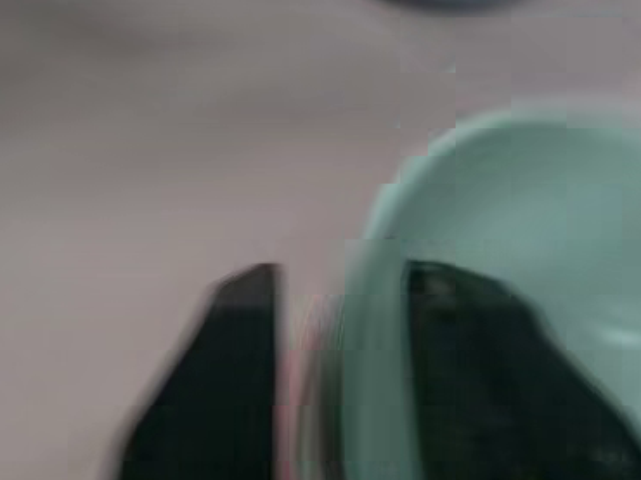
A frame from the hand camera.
does the camera sit more than 6 in from the spot at pixel (186, 350)
Answer yes or no.
No

does the camera sit more than 20 in from the spot at pixel (321, 11)
Answer yes or no.
No

does the camera sit more than 1.4 in from the spot at pixel (456, 302)
Answer yes or no.
Yes

